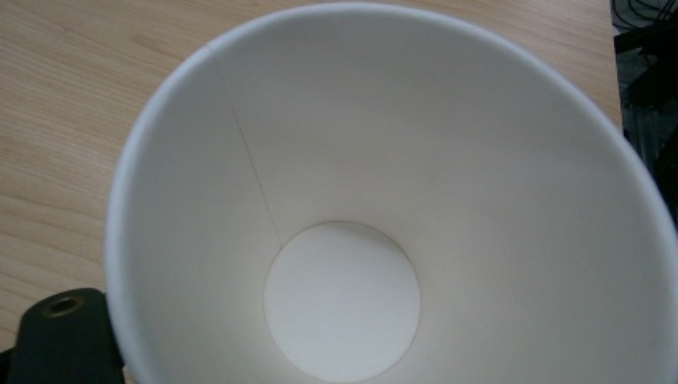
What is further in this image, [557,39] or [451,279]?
[557,39]

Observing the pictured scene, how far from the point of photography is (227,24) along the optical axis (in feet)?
0.68

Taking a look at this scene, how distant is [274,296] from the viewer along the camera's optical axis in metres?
0.12

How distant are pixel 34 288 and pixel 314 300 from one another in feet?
0.34

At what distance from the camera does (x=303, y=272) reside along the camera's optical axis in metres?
0.13

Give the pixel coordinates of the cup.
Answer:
(376, 208)

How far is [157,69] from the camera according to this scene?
18.5 cm

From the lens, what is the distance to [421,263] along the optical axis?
0.12 m

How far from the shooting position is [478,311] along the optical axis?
9.7 centimetres

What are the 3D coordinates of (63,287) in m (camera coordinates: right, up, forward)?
(-0.102, -0.035, 0.128)

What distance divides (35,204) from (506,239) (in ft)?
0.58

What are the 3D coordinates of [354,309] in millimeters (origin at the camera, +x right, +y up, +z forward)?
(6, -42, 123)

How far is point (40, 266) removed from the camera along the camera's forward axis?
131mm

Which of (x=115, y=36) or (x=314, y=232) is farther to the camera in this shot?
(x=115, y=36)

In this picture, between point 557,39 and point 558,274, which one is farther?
point 557,39

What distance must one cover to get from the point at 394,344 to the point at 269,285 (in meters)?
0.05

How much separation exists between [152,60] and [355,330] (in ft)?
0.57

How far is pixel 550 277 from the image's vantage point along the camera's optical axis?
8.1cm
